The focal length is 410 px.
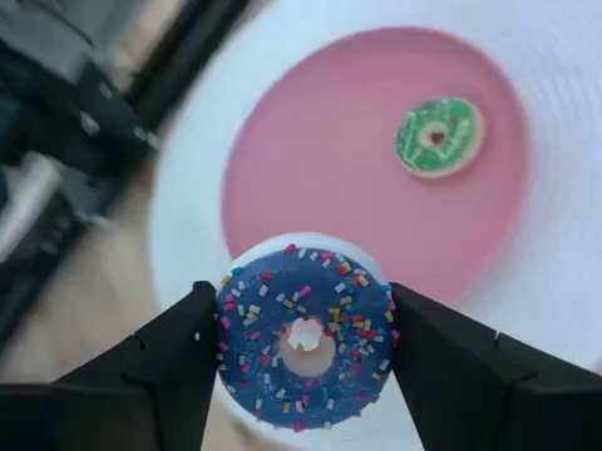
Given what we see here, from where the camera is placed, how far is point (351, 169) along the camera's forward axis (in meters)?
0.277

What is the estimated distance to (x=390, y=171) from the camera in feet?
0.865

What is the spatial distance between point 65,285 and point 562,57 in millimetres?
465

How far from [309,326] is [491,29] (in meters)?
0.251

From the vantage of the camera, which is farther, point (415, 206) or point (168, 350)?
point (415, 206)

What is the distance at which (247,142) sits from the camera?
0.299 m

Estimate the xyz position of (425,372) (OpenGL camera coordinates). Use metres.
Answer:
(0.025, -0.030, -0.085)

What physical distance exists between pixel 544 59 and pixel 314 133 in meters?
0.140

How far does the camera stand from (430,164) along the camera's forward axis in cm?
23.8

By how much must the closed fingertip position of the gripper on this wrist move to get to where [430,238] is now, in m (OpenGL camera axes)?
(0.071, 0.012, -0.122)

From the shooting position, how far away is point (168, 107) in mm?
398

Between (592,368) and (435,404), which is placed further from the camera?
(592,368)

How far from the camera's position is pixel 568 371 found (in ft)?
0.212

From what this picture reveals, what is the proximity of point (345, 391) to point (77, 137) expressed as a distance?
38.0 cm

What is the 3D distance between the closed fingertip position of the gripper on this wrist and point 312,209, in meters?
0.175

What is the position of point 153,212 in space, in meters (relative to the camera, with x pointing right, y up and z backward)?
(-0.138, 0.012, -0.370)

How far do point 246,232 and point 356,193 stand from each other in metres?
0.080

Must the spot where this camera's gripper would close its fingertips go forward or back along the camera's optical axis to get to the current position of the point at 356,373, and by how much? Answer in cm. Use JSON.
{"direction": "back", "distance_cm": 1.8}

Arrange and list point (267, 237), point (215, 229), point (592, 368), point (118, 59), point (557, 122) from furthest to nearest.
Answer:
point (118, 59)
point (215, 229)
point (267, 237)
point (557, 122)
point (592, 368)

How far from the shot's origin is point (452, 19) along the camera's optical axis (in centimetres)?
27.7

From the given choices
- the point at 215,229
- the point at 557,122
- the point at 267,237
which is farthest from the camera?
the point at 215,229

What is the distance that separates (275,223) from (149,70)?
23.7 centimetres

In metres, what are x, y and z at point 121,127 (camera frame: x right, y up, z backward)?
(-0.178, 0.097, -0.386)

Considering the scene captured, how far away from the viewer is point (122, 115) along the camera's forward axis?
15.39 inches

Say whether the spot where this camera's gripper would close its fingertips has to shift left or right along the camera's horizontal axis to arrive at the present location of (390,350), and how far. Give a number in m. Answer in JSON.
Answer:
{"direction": "right", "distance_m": 0.020}

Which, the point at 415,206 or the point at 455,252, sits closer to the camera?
the point at 455,252

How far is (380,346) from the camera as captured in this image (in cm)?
9.2
